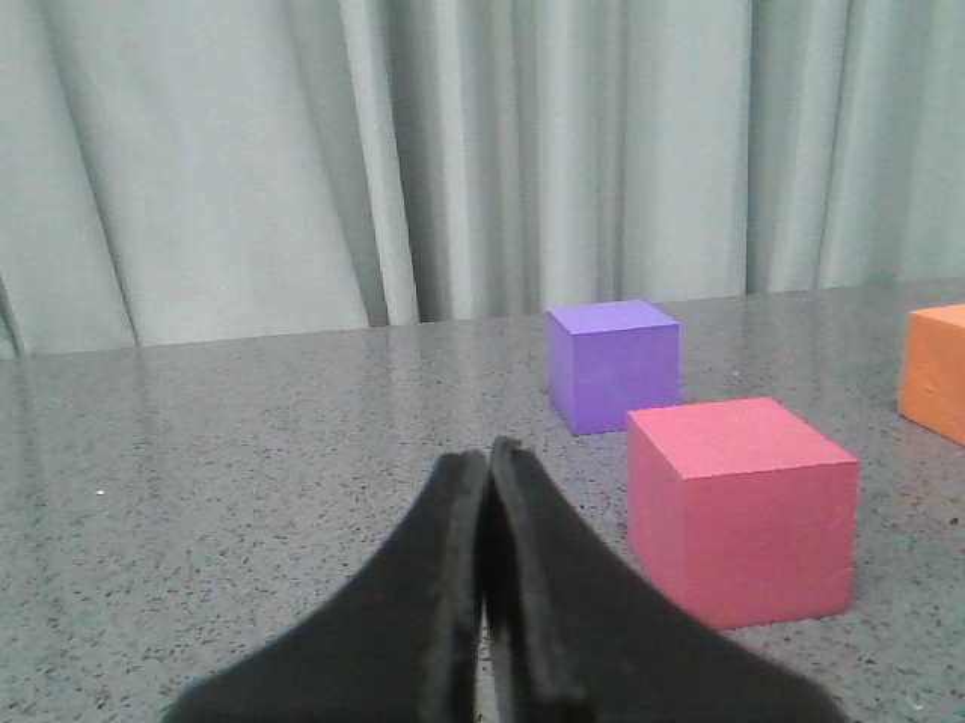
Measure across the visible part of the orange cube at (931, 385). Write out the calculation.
Actual size ≈ 6.4 cm
Opposite edges: (931, 308), (931, 430)
Apparent size = 430 - 308 = 122 px
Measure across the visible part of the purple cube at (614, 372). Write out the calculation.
Actual size ≈ 7.8 cm
Opposite edges: (613, 302), (616, 430)
Apparent size = sqrt((616 - 613)^2 + (430 - 302)^2) = 128 px
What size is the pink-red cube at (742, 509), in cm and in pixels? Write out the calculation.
Actual size ≈ 8.3 cm
Opposite edges: (742, 399), (742, 625)
Apparent size = 625 - 399 = 226 px
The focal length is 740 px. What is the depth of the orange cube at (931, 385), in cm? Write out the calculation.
Depth = focal length * actual size / apparent size = 740 * 6.4 / 122 = 38.8 cm
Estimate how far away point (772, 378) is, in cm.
47.9
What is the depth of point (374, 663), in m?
0.06
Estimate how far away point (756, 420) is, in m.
0.28
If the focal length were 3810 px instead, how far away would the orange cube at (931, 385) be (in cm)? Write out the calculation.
Depth = focal length * actual size / apparent size = 3810 * 6.4 / 122 = 199.9 cm
